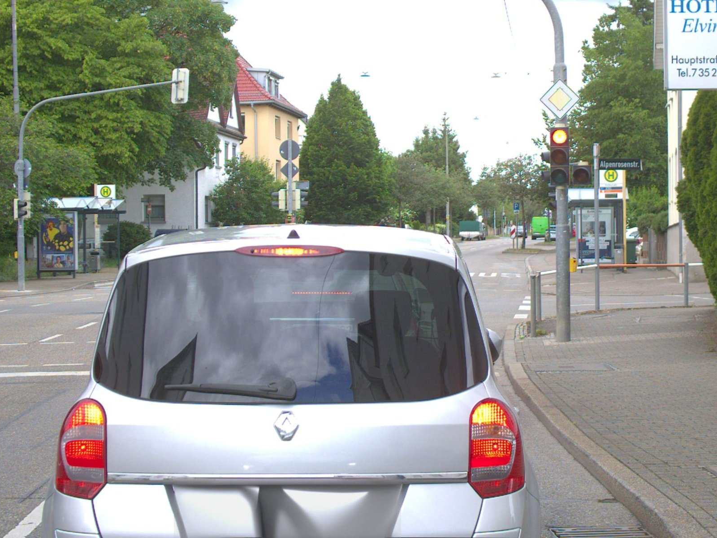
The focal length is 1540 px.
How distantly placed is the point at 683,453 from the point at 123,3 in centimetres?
5879

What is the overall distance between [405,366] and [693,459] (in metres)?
5.51

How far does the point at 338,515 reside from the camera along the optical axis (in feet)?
15.6

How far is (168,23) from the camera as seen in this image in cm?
6678

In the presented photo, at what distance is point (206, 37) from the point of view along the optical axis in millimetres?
70351

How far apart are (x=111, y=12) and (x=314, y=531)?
198 ft

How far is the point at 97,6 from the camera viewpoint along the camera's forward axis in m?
63.8

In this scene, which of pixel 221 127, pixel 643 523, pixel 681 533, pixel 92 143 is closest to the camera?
pixel 681 533

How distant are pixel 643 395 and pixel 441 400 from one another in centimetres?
925

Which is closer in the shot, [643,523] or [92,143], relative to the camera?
[643,523]

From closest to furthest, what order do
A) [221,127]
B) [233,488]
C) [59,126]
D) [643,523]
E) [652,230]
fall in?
1. [233,488]
2. [643,523]
3. [59,126]
4. [652,230]
5. [221,127]

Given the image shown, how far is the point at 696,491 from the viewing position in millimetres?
8683

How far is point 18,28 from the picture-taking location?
2508 inches

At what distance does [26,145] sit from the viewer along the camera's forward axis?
5098cm

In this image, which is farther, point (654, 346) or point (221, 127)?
point (221, 127)

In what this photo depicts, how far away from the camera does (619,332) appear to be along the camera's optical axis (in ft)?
73.4

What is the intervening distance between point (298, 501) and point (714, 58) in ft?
39.9

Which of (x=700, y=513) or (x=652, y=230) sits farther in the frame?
(x=652, y=230)

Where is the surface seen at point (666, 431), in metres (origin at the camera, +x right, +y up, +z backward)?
(2.26, -1.19, -11.28)

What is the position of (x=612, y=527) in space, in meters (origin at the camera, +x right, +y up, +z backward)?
(1.37, -1.38, -8.26)

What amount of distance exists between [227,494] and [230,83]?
64.9m

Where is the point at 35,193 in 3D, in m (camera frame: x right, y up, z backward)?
(-9.75, 2.25, -46.44)

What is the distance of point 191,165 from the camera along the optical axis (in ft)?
226
